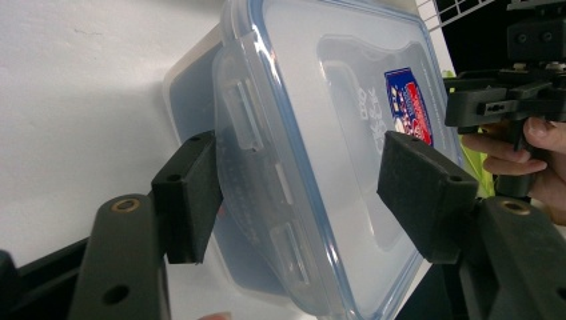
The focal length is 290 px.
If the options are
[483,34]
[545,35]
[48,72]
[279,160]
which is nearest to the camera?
[279,160]

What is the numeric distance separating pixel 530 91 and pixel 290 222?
219 millimetres

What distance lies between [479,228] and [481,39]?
76.7 centimetres

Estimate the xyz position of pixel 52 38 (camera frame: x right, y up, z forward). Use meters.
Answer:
(-0.084, 0.045, 0.105)

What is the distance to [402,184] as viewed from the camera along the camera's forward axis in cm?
8.6

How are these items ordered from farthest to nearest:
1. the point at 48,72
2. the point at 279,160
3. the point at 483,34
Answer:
the point at 483,34 > the point at 48,72 > the point at 279,160

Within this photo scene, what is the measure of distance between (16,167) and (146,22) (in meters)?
0.082

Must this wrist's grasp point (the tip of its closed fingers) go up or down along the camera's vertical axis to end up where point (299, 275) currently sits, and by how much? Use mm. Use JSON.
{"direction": "down", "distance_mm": 30}

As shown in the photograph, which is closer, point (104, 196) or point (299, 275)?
point (299, 275)

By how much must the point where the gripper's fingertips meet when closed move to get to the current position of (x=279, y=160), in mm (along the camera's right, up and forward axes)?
(-11, 2, -39)

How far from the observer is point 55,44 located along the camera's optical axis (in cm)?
10.5

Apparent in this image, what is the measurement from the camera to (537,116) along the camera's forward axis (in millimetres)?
208

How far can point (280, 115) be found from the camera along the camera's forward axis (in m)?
0.070

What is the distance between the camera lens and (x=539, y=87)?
204 mm

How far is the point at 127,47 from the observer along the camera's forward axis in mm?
124

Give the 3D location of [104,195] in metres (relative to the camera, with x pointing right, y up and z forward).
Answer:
(-0.066, -0.013, 0.106)

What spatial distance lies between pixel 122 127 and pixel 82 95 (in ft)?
0.057

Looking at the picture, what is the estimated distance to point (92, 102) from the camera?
4.34 inches

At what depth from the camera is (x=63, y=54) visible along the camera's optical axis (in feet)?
0.350

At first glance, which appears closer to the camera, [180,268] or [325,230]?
[325,230]

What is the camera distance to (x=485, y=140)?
255 millimetres

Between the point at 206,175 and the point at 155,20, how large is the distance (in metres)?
0.099

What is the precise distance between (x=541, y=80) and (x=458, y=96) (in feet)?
0.274

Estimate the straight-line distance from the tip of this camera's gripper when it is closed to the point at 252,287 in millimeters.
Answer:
63

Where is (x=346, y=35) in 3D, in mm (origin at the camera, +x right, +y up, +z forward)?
(23, 46, 106)

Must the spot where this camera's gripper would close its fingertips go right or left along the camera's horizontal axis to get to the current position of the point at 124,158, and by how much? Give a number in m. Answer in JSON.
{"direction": "left", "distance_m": 0.072}

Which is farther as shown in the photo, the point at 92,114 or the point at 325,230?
the point at 92,114
